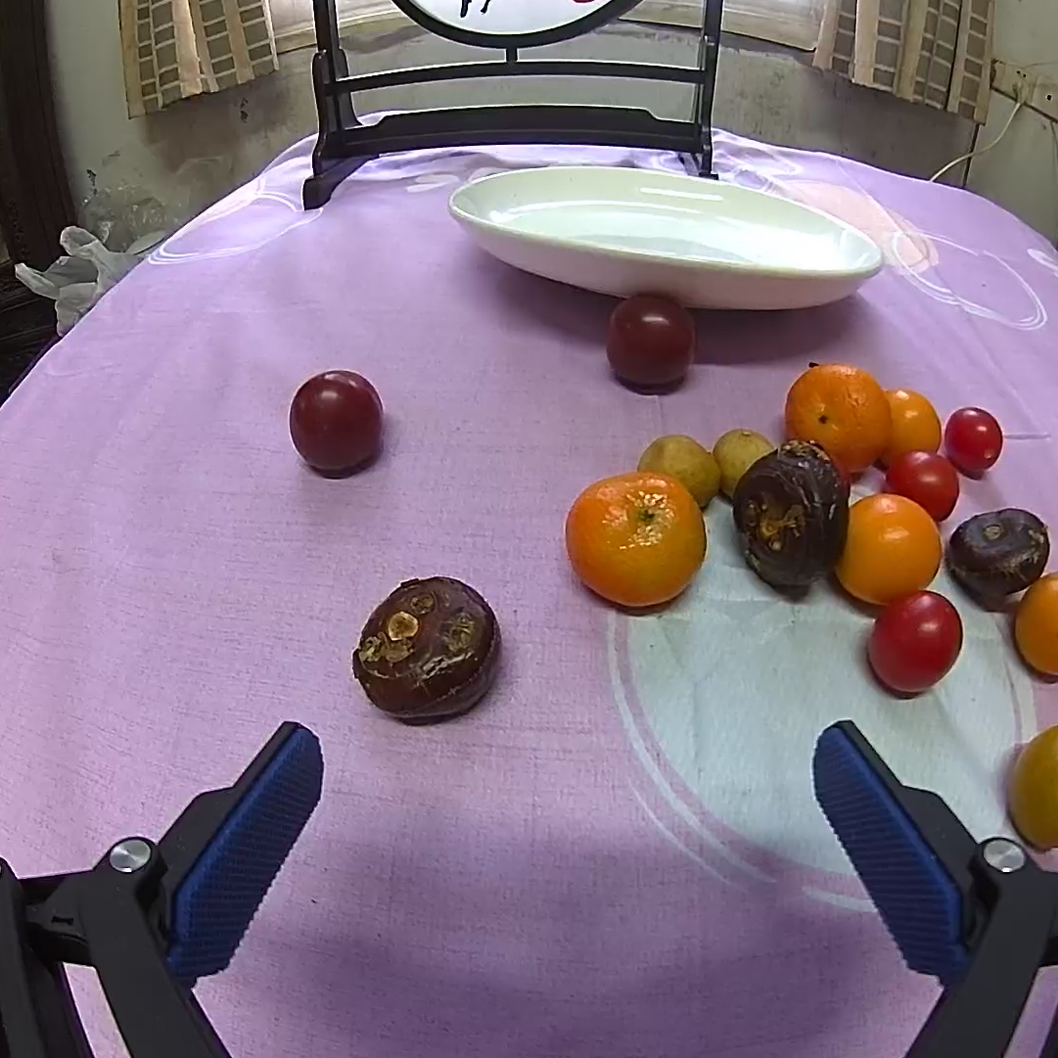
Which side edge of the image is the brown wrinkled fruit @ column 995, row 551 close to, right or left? right
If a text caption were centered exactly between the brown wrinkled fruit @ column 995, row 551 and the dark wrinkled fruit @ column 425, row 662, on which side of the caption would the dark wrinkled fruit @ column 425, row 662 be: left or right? left
